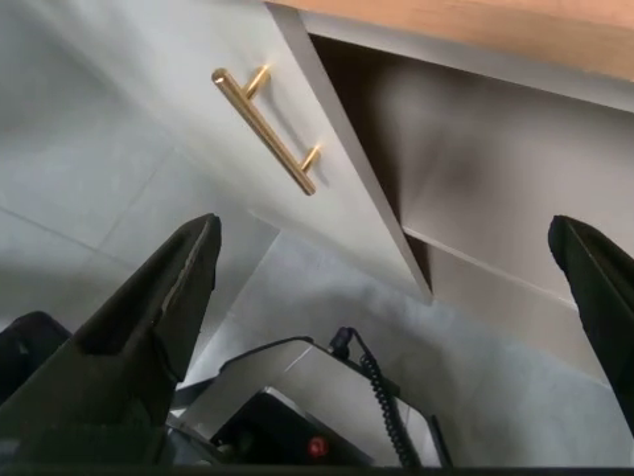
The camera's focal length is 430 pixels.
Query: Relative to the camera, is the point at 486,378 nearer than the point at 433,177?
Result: no
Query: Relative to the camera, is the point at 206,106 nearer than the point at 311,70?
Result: no
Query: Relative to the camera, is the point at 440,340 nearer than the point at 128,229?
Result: no
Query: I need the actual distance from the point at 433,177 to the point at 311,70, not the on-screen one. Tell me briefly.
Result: Close to 31.6 centimeters.
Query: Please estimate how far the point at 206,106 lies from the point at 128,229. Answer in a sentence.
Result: The distance is about 32.8 centimeters.
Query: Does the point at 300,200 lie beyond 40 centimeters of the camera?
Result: yes
